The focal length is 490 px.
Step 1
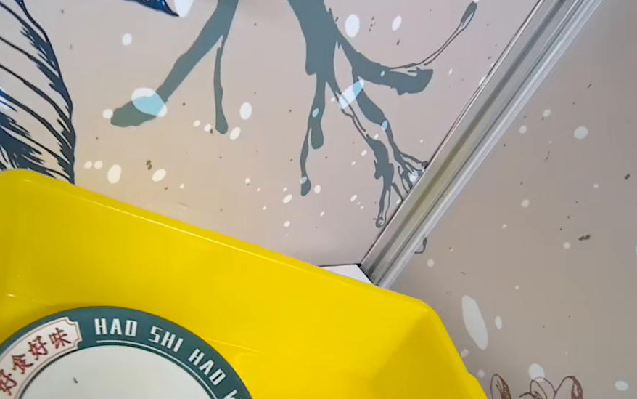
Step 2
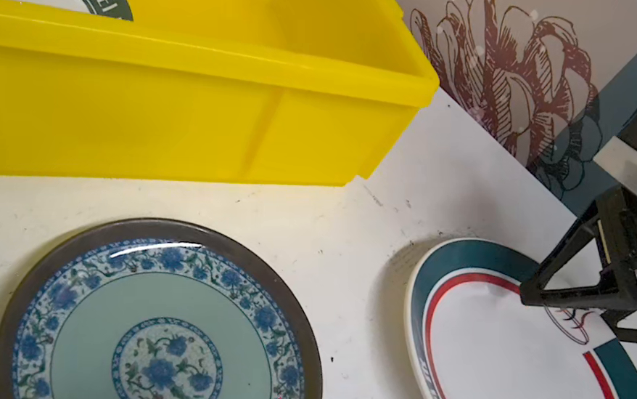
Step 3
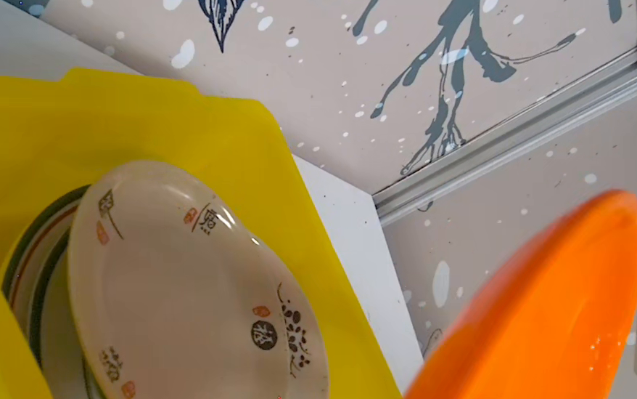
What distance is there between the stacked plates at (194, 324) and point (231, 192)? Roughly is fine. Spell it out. twelve centimetres
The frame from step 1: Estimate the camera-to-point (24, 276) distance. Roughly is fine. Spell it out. thirty-two centimetres
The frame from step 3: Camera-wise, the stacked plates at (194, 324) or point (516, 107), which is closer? the stacked plates at (194, 324)
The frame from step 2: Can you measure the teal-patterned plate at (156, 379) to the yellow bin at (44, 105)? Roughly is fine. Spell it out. thirteen centimetres
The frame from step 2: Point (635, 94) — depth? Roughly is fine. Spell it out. fifty-two centimetres
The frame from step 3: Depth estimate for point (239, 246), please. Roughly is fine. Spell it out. thirty centimetres
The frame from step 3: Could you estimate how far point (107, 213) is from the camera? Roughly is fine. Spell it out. twenty-two centimetres
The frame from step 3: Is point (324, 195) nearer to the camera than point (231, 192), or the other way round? point (231, 192)
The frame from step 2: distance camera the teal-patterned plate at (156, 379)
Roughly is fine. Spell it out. twenty-two centimetres
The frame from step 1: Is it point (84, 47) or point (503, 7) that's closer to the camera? point (84, 47)
